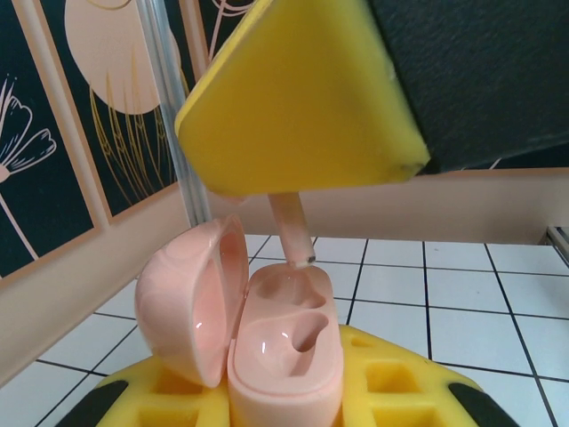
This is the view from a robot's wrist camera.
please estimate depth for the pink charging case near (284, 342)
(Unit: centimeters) 7
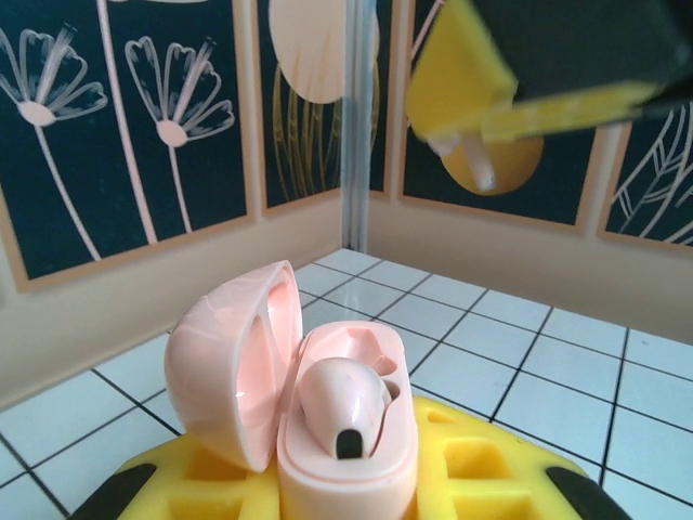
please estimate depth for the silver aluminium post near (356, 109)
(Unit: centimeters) 81
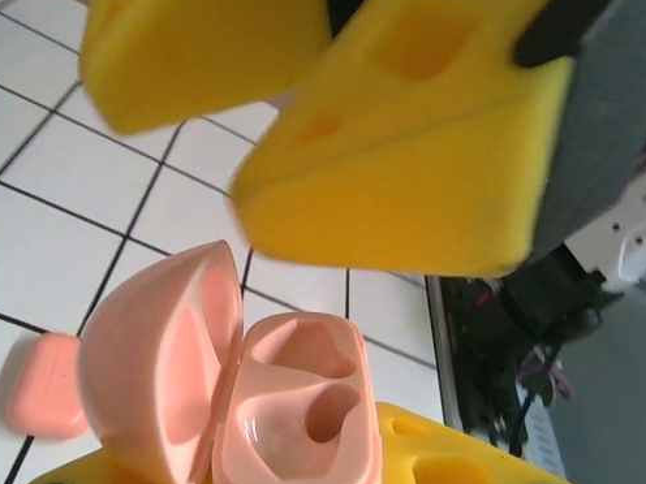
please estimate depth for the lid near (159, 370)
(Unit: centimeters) 6
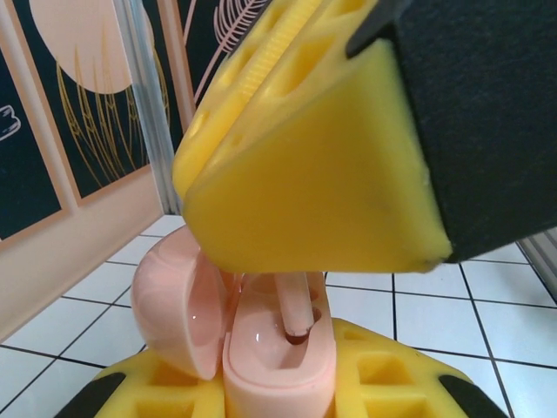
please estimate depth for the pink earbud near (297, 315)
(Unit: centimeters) 7
